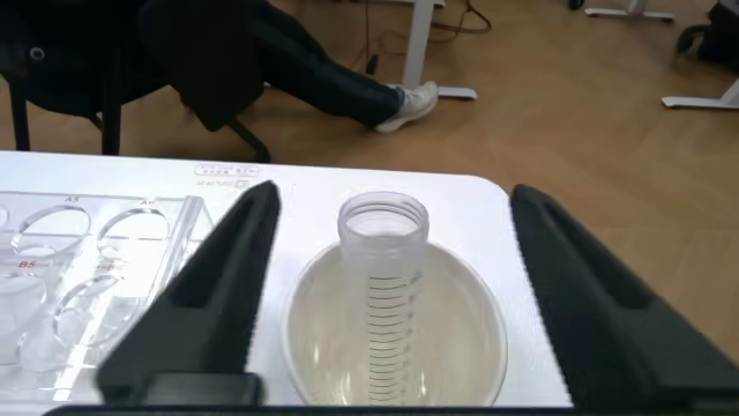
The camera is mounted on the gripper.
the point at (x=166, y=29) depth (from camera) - 70 centimeters.
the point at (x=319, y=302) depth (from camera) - 14 centimeters.
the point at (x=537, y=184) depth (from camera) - 132 centimeters.
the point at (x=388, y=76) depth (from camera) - 171 centimeters.
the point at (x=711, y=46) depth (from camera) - 193 centimeters.
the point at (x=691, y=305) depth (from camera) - 106 centimeters.
